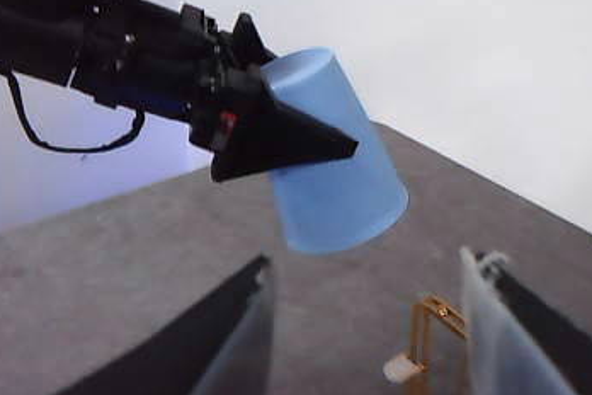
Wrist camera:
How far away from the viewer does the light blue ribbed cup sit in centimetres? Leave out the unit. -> 48.4
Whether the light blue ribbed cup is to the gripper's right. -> No
